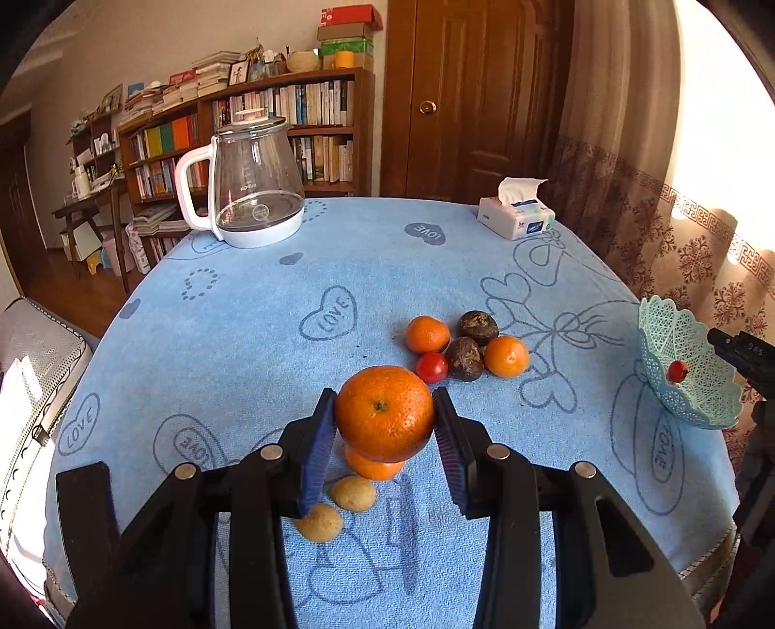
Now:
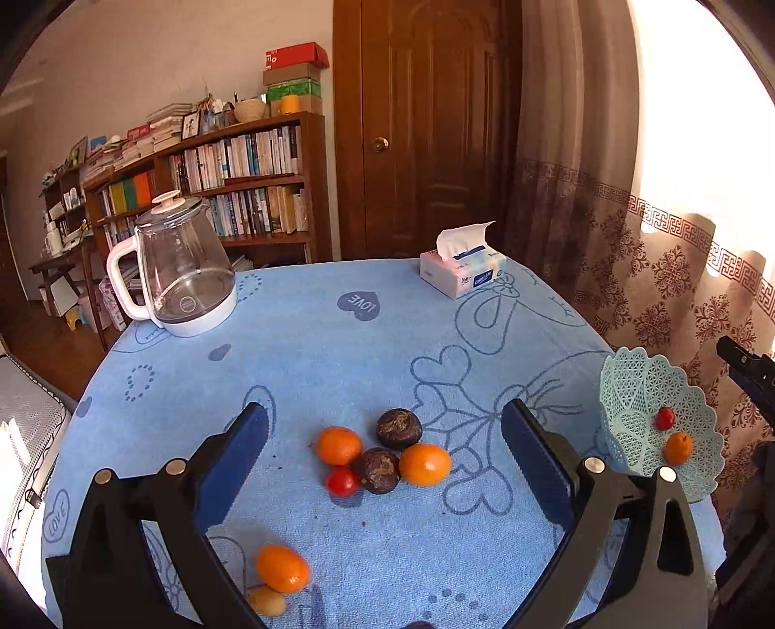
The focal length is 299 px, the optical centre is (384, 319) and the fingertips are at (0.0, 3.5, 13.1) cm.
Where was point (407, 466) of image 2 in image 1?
[491, 356]
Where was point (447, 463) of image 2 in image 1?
[526, 357]
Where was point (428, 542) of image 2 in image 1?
[511, 430]
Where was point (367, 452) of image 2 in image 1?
[455, 341]
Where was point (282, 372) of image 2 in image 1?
[361, 277]
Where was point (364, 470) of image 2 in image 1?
[455, 356]
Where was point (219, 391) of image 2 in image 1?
[294, 290]
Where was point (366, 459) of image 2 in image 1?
[457, 346]
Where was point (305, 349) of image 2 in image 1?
[382, 260]
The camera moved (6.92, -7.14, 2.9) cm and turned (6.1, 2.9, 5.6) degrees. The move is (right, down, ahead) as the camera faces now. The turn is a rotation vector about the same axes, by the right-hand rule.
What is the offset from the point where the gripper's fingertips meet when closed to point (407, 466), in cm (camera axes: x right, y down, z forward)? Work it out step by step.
Same point in image 1: (491, 356)
Lens distortion: too large to triangulate
Estimated depth ≈ 21.7 cm
Right of the camera ≈ 1.8 cm
Down from the camera ≈ 11.8 cm
Offset = (right, down, depth) − fingertips = (1.8, 11.8, 21.7) − (0.0, 3.5, 13.1) = (1.8, 8.3, 8.6) cm
Between the fingers? no
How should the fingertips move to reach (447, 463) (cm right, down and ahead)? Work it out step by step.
Same point in image 1: (526, 357)
Lens distortion: too large to triangulate
Estimated depth ≈ 22.1 cm
Right of the camera ≈ 5.1 cm
Down from the camera ≈ 11.8 cm
Offset = (right, down, depth) − fingertips = (5.1, 11.8, 22.1) − (0.0, 3.5, 13.1) = (5.1, 8.3, 9.0) cm
Between the fingers? no
